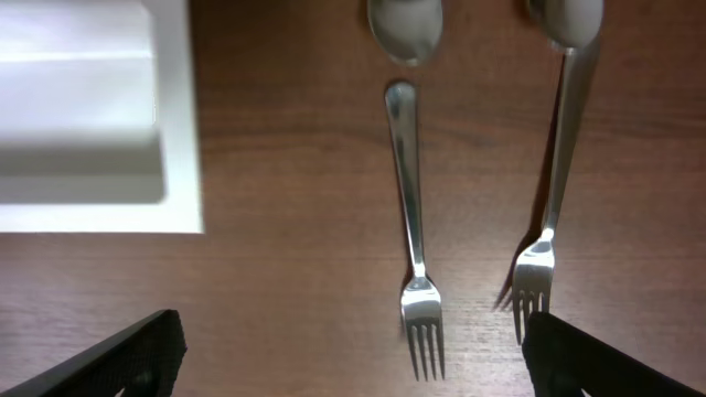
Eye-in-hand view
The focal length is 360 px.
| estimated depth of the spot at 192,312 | 0.25 meters |
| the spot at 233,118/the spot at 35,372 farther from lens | the spot at 35,372 |
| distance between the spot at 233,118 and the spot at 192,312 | 0.14 meters |
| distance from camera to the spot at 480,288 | 0.24 meters |
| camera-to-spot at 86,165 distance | 0.23 meters |
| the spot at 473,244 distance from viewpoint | 0.24 meters |
